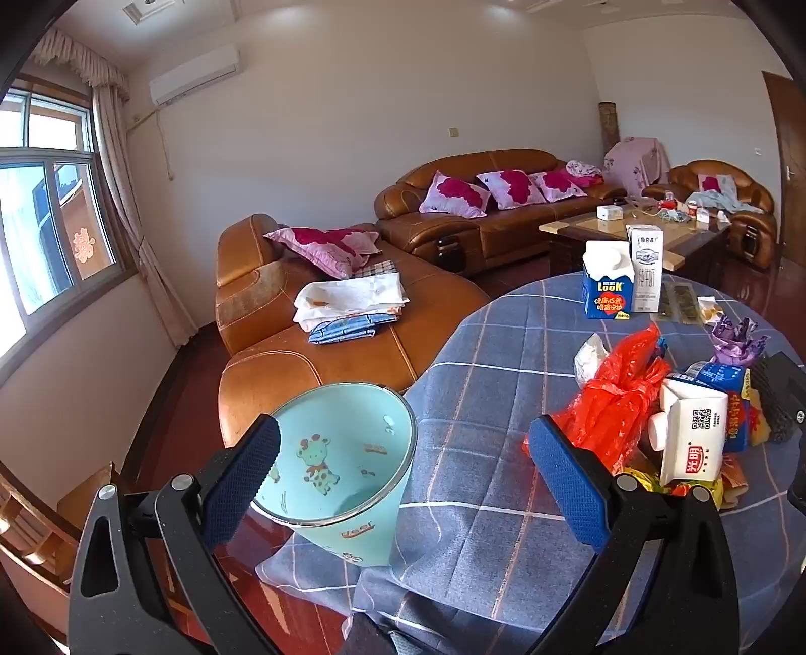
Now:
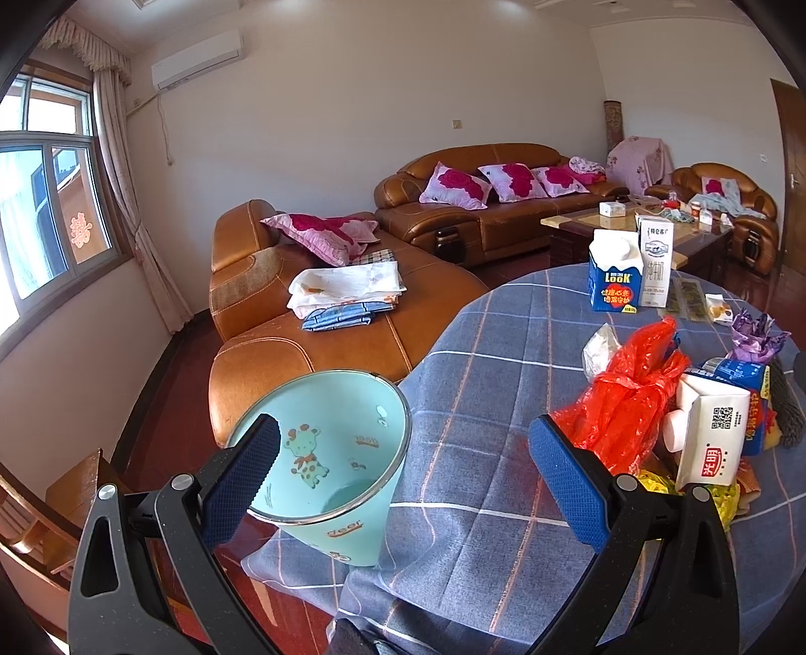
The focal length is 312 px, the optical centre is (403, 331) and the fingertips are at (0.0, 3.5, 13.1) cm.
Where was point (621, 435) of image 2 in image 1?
[605, 436]
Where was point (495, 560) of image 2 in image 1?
[495, 551]
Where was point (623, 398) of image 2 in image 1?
[608, 403]
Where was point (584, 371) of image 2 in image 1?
[576, 377]
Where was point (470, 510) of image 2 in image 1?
[471, 507]
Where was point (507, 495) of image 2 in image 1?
[504, 493]
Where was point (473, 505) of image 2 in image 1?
[474, 502]
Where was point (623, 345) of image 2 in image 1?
[610, 353]
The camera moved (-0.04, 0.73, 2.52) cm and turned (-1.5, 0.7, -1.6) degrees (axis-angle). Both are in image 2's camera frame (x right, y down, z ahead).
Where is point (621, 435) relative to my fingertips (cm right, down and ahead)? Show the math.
In image 1: (605, 436)
Lens distortion: too large to triangulate
Estimated depth ≈ 14.4 cm
Right of the camera ≈ 12.9 cm
Down from the camera ≈ 6.2 cm
From the fingertips = (right, down, depth) − fingertips = (12.9, 6.2, 14.4) − (0.0, 3.5, 13.1) = (12.9, 2.7, 1.3) cm
Would closing now pinch that exact spot? no
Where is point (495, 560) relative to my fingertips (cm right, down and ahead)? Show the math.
In image 1: (495, 551)
Lens distortion: large, but it has little effect on this depth
Without the rotation = (495, 551) rotated by (1.5, -0.7, 1.6) degrees = (483, 541)
Disparity in y = 541 − 560 = -19 px
Pixels from centre = 541 − 331 = 210 px
Depth = (focal length × move down − pixels from centre × move ahead) / disparity = (312 × 0.73 − 210 × 2.52) / (-19) = (227.76 − 529.2) / (-19) = -301.44 / (-19) = 15.9 cm
Right of the camera ≈ 6.1 cm
Down from the camera ≈ 15.2 cm
From the fingertips = (right, down, depth) − fingertips = (6.1, 15.2, 15.9) − (0.0, 3.5, 13.1) = (6.1, 11.7, 2.8) cm
Would closing now pinch that exact spot? no
